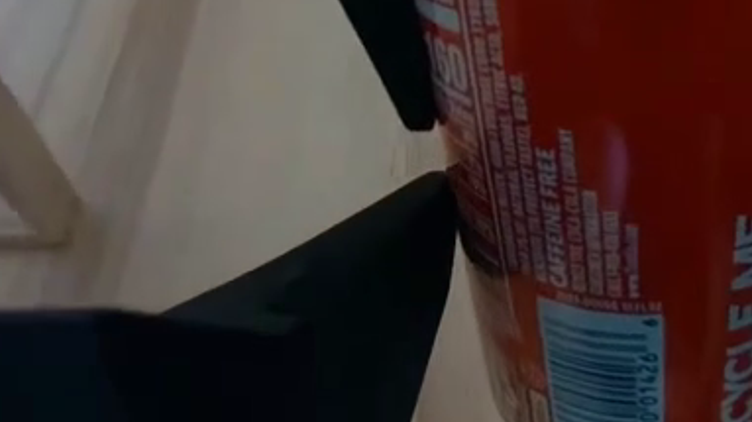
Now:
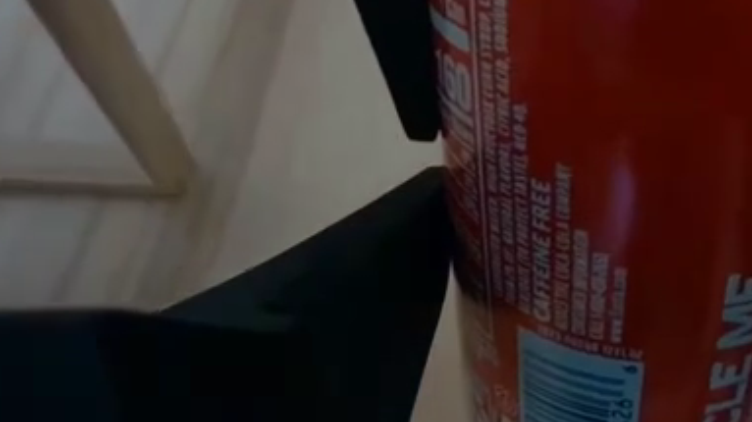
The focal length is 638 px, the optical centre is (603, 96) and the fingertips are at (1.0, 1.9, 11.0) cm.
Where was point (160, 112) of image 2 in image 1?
[37, 153]
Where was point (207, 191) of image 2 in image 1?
[99, 235]
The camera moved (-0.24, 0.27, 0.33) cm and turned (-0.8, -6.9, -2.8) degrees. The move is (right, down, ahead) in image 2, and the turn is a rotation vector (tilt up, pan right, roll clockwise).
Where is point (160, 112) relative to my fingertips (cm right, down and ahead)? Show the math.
Match in image 1: (37, 153)
Lens distortion: small
Without the rotation = (37, 153) rotated by (0.8, 6.9, 2.8) degrees = (160, 116)
Parallax in y = 116 − 112 = 4 px, too small to triangulate
Depth ≈ 24.8 cm
Right of the camera ≈ -17.4 cm
Down from the camera ≈ 0.6 cm
Offset = (right, down, depth) − fingertips = (-17.4, 0.6, 24.8) − (1.0, 1.9, 11.0) = (-18.4, -1.3, 13.8) cm
Between the fingers? no
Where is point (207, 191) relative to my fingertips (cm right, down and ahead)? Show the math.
Match in image 1: (99, 235)
Lens distortion: small
Without the rotation = (99, 235) rotated by (0.8, 6.9, 2.8) degrees = (209, 194)
Parallax in y = 194 − 191 = 3 px, too small to triangulate
Depth ≈ 28.1 cm
Right of the camera ≈ -17.6 cm
Down from the camera ≈ 4.2 cm
Offset = (right, down, depth) − fingertips = (-17.6, 4.2, 28.1) − (1.0, 1.9, 11.0) = (-18.6, 2.3, 17.1) cm
Between the fingers? no
